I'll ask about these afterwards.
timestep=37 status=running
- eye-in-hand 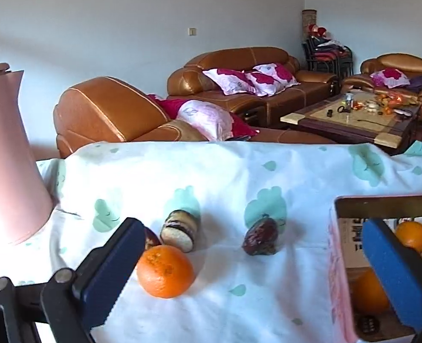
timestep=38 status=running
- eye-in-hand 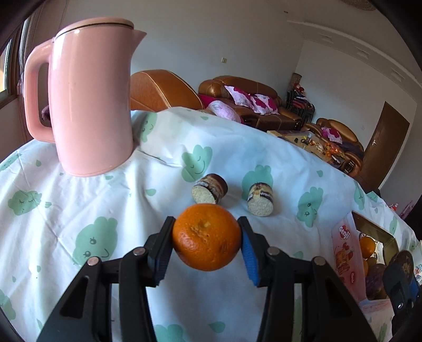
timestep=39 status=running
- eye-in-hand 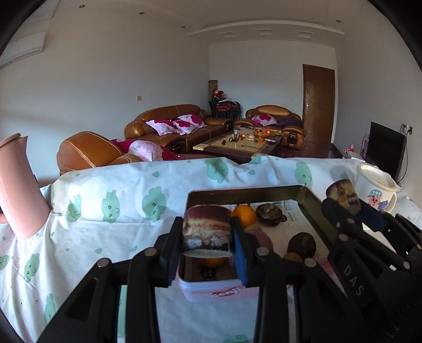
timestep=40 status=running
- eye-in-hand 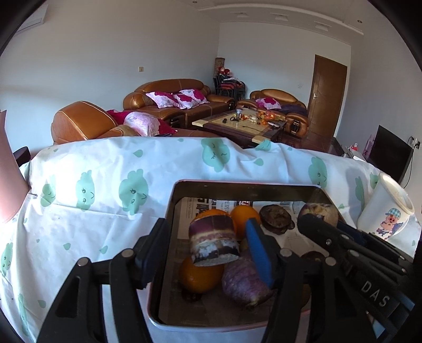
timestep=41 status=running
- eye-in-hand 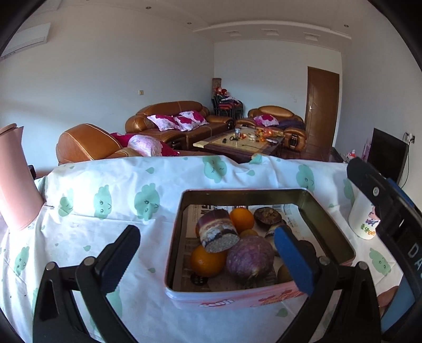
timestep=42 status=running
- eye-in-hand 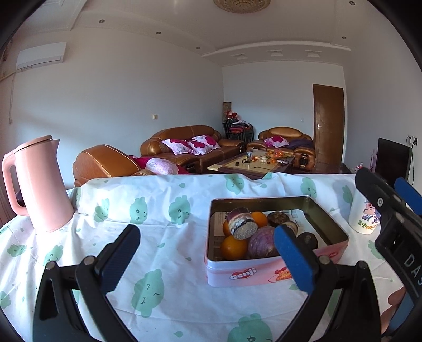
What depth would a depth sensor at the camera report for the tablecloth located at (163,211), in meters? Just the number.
0.32
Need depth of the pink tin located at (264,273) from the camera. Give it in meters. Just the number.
0.16
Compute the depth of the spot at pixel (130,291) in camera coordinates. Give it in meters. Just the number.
0.15
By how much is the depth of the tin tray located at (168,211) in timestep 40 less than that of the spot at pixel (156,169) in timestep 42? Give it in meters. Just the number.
1.19
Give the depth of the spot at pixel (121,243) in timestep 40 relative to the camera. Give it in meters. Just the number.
0.15
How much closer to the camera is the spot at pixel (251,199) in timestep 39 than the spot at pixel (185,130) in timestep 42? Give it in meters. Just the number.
2.84
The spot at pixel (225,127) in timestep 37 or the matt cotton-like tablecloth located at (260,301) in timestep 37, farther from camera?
spot at pixel (225,127) in timestep 37
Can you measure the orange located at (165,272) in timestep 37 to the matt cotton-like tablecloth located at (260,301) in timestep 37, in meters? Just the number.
0.08
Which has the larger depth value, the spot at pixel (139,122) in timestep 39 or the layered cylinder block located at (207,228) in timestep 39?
spot at pixel (139,122) in timestep 39
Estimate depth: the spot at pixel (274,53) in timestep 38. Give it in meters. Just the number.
2.52
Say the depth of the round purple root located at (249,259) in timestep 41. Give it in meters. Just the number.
0.13
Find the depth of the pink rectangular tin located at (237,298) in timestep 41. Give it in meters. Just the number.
0.10
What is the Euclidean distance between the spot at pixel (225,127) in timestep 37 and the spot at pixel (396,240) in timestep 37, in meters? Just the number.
1.30
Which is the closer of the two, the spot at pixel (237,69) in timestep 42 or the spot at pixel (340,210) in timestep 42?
spot at pixel (340,210) in timestep 42
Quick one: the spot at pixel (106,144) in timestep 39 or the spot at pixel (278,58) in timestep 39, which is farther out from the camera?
spot at pixel (278,58) in timestep 39
